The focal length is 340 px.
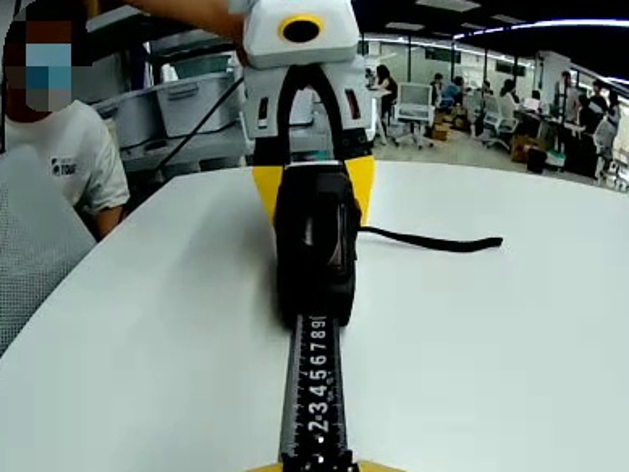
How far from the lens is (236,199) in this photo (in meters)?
0.424

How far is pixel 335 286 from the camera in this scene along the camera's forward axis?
18.3 cm

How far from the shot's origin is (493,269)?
0.840 ft

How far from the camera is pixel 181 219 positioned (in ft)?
1.255

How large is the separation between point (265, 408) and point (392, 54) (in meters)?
6.428

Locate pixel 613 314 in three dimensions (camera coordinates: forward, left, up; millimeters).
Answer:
(194, -243, -48)

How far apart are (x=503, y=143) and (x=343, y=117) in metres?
4.941

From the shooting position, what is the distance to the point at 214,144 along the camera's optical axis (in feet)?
3.429

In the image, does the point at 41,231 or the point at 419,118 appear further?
the point at 419,118

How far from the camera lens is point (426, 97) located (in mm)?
3826

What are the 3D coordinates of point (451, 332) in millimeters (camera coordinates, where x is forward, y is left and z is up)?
(191, -85, -57)

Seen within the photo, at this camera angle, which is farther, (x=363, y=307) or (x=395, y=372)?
(x=363, y=307)

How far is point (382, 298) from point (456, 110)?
583.5 centimetres

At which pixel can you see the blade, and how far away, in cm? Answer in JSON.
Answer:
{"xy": [316, 380], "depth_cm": 14.7}

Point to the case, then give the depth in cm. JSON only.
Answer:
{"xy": [319, 251], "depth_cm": 18.0}

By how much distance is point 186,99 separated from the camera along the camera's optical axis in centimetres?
117.7

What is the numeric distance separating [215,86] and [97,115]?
483 mm

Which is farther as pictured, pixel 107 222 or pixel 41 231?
pixel 107 222

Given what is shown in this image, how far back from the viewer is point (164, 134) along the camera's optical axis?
134.3 cm
